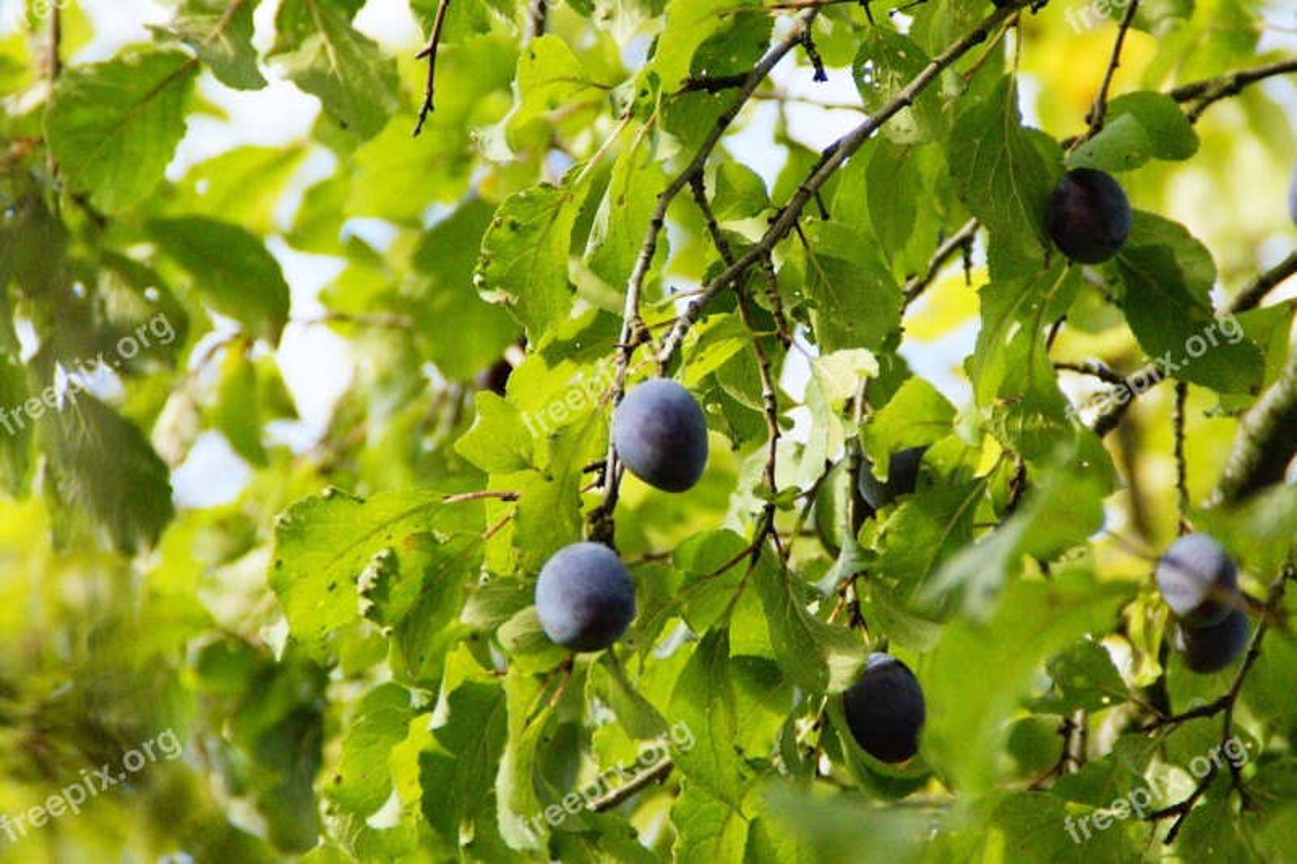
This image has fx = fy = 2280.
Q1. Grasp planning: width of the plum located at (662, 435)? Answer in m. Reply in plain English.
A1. For the plum located at (662, 435), the width is 0.035 m.

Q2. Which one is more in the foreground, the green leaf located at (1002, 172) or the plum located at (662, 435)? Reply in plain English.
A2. Between the green leaf located at (1002, 172) and the plum located at (662, 435), the one more in the foreground is the plum.

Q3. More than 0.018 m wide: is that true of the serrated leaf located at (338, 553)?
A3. Yep

